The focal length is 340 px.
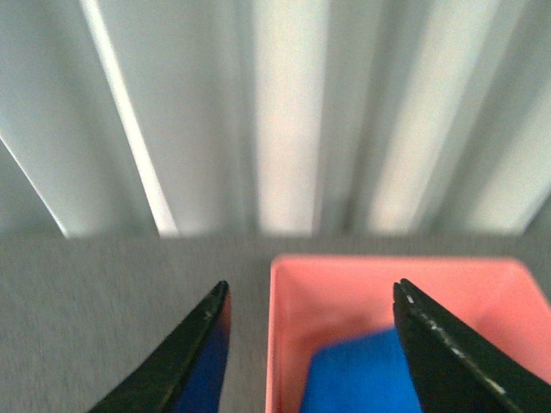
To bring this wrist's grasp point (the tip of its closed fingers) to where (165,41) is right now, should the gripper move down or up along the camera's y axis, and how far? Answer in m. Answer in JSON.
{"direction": "up", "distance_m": 0.187}

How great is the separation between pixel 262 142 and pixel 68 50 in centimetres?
23.1

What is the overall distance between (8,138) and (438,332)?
0.471m

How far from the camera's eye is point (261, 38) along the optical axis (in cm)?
33.0

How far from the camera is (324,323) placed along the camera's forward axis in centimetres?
39.9

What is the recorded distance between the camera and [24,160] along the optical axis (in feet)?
1.334

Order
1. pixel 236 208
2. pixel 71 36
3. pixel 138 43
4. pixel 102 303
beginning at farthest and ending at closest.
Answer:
pixel 236 208 → pixel 102 303 → pixel 71 36 → pixel 138 43

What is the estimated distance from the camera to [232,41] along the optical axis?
346 millimetres

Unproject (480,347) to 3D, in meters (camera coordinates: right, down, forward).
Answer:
(0.043, 0.028, 0.070)

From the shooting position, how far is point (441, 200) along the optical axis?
51.0 centimetres

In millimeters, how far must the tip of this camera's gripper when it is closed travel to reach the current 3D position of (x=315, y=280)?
266

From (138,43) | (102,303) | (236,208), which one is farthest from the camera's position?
(236,208)

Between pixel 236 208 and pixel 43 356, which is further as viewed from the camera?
pixel 236 208

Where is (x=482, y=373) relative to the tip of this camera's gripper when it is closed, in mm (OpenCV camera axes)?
(31, 8, -36)

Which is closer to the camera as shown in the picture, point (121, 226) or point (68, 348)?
point (68, 348)

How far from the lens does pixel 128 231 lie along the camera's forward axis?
52.9cm

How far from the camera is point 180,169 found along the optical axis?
434mm

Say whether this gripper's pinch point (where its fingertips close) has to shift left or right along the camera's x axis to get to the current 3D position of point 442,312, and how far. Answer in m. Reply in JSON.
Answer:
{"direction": "right", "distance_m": 0.032}

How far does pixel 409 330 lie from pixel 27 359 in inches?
17.59

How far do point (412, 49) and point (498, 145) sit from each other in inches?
7.61

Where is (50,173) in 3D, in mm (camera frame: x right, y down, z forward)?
(-288, -48, 434)

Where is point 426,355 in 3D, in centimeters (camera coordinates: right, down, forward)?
(3.6, 3.5, 8.1)

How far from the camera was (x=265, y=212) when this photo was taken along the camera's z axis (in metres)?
0.503

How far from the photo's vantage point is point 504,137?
0.420m

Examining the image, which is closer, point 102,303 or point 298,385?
point 298,385

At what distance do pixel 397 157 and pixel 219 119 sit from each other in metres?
0.220

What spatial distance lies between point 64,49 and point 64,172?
15.6 cm
